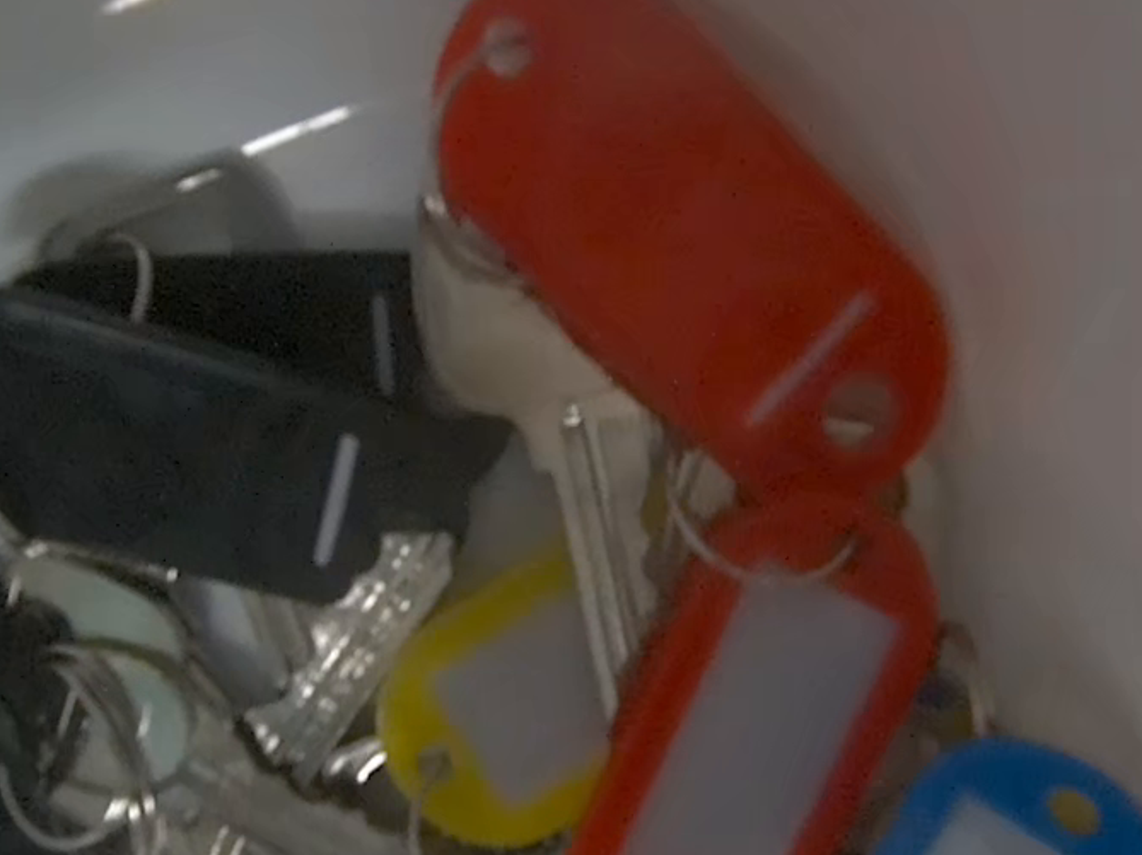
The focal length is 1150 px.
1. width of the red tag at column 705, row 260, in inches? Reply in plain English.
The real width of the red tag at column 705, row 260 is roughly 0.9 in.
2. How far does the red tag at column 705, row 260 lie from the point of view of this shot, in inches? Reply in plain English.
Measured from the camera, the red tag at column 705, row 260 is 3.5 in away.
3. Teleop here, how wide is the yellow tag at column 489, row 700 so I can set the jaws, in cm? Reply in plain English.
From the image, the width of the yellow tag at column 489, row 700 is estimated at 2.0 cm.
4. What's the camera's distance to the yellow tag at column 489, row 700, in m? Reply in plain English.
Relative to the camera, the yellow tag at column 489, row 700 sits at a depth of 0.100 m.
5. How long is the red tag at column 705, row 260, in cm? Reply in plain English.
Along its longest axis, the red tag at column 705, row 260 measures 4.8 cm.
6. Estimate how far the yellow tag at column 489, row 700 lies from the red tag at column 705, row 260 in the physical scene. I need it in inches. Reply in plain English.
Going straight from the red tag at column 705, row 260 to the yellow tag at column 489, row 700 covers 1.6 in.
